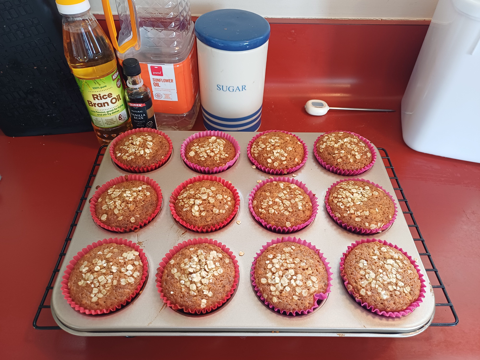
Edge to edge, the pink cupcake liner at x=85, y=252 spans 8.9 cm.
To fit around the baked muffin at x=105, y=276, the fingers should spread 7.5 cm.
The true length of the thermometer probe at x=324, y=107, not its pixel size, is 13.4 cm.
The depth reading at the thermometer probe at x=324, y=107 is 60.9 cm.
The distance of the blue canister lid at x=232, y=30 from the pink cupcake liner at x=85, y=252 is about 28.9 cm.
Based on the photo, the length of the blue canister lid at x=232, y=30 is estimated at 8.4 cm.
